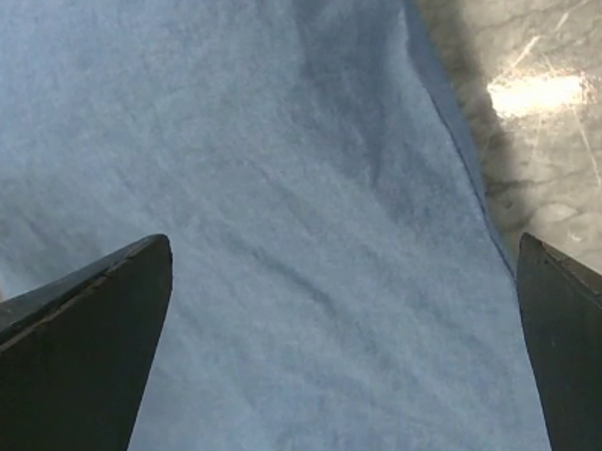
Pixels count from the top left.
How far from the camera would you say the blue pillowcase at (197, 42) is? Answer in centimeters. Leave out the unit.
24.8
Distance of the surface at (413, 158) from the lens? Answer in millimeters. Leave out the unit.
244
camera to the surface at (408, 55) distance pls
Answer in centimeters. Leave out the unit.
24.5
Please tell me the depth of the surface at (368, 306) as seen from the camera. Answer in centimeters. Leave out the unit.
28.2
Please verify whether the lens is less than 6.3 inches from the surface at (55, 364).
yes
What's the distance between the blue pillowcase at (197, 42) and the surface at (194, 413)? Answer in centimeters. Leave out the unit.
25.1
